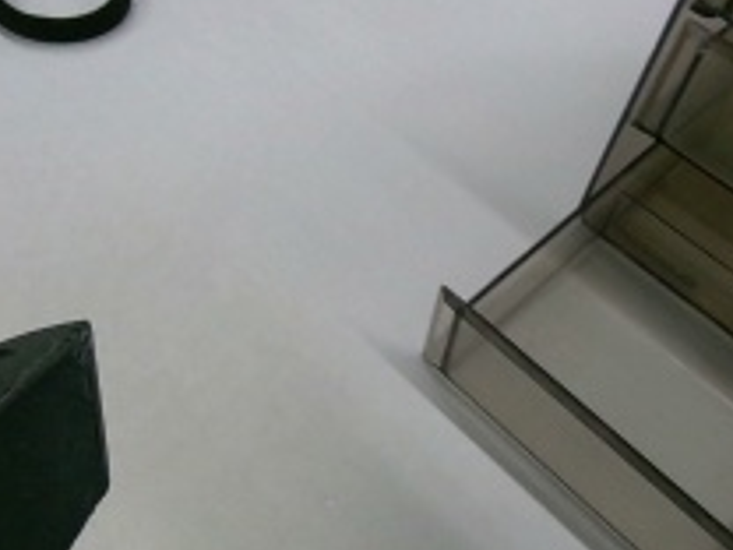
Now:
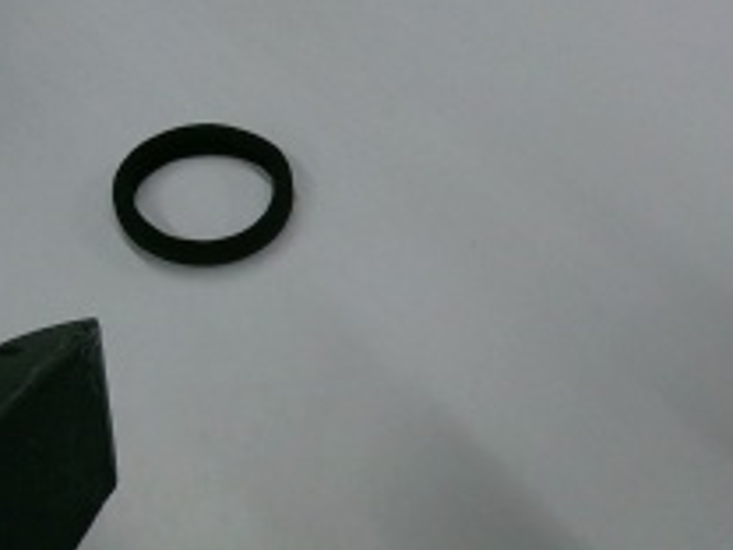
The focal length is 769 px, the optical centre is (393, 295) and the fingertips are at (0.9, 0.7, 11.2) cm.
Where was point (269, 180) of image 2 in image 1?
out of view
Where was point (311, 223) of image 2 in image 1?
[145, 20]
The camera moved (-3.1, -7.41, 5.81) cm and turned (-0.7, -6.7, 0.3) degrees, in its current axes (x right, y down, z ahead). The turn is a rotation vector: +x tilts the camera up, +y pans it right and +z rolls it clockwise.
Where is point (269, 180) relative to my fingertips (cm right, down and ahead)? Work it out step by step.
In image 1: out of view, so can't triangulate
Depth ≈ 20.5 cm
Right of the camera = (x - centre x) × depth / focal length = (269 - 393) × 20.5 / 769 = -3.3 cm
Down from the camera = (y - centre y) × depth / focal length = (180 - 295) × 20.5 / 769 = -3.1 cm
From the fingertips = (right, down, depth) - fingertips = (-3.3, -3.1, 20.5) - (0.9, 0.7, 11.2) = (-4.2, -3.8, 9.3) cm
Would closing now pinch that exact spot? no
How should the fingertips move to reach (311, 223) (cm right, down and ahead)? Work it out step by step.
In image 1: (145, 20)
Lens distortion: small
With the camera's turn undone = (145, 20) rotated by (0.7, 6.7, -0.3) degrees = (239, 19)
Shift in y = 19 - 223 = -204 px
Pixels from centre = 19 - 295 = -276 px
Depth = (focal length × move down - pixels from centre × move ahead) / shift = (769 × (-7.41) - (-276) × 5.81) / (-204) = (-5698.29 - (-1603.56)) / (-204) = -4094.73 / (-204) = 20.1 cm
Right of the camera = (x - centre x) × depth / focal length = (311 - 393) × 20.1 / 769 = -2.1 cm
Down from the camera = (y - centre y) × depth / focal length = (223 - 295) × 20.1 / 769 = -1.9 cm
From the fingertips = (right, down, depth) - fingertips = (-2.1, -1.9, 20.1) - (0.9, 0.7, 11.2) = (-3.0, -2.6, 8.9) cm
Would closing now pinch that exact spot? no
